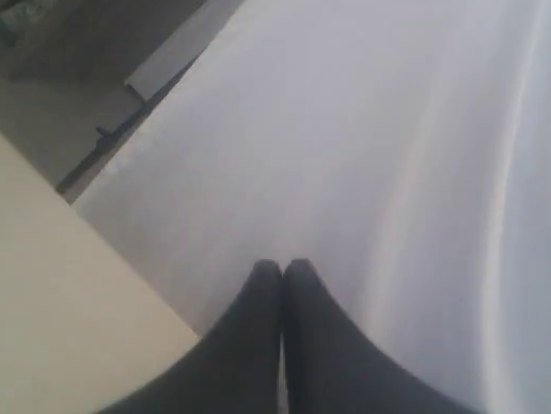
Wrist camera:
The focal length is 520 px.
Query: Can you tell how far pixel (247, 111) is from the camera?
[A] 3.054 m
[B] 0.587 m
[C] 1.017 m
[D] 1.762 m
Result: [C]
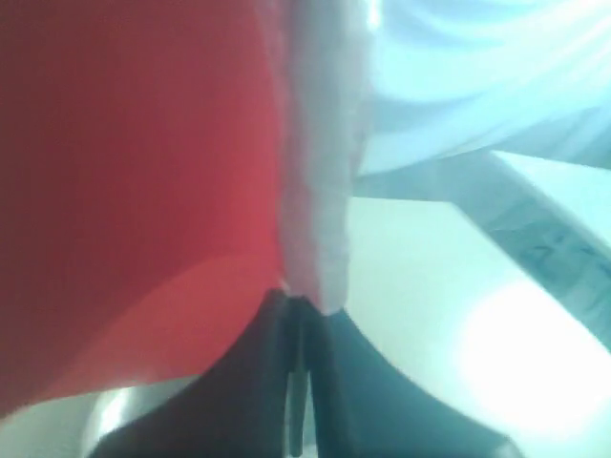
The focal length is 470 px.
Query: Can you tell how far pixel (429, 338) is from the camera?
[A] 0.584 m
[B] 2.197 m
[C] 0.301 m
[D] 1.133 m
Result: [A]
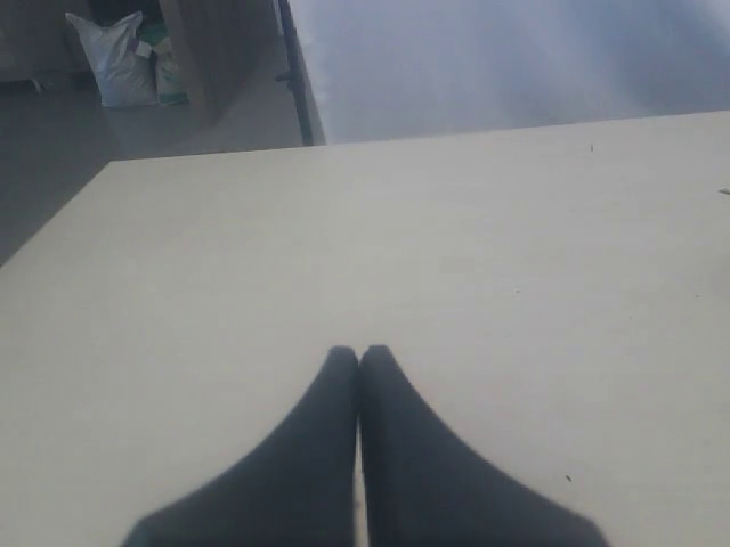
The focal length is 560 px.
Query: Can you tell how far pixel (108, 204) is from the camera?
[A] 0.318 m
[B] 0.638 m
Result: [B]
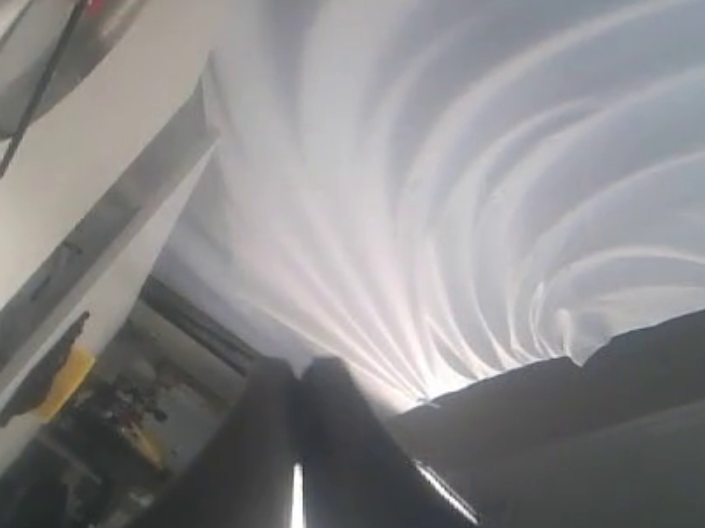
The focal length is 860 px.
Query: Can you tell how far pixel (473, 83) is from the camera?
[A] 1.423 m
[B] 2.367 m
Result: [A]
